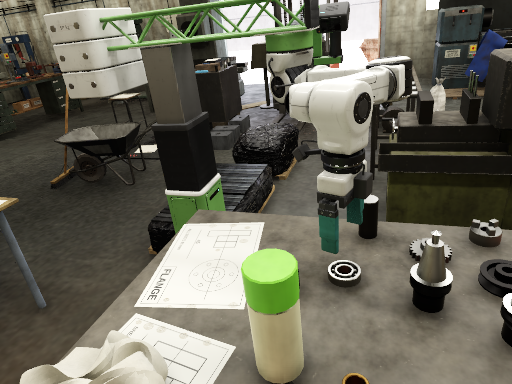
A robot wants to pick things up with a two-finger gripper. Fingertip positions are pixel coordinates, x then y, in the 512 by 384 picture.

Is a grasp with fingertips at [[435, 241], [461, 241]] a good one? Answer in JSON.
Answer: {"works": false, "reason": "misses"}

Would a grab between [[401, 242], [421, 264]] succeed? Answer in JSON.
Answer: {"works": false, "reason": "misses"}

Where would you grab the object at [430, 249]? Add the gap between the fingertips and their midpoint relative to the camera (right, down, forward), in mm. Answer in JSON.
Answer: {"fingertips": [[417, 246], [451, 252]], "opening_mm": 46, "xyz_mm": [274, 88, 557]}

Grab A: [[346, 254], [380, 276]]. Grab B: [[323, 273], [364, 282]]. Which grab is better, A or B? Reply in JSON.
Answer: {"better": "B", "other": "misses"}

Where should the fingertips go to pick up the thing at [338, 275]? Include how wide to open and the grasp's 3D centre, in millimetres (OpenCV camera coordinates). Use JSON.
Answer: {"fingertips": [[322, 274], [367, 277]], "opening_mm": 82, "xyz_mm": [167, 159, 686]}

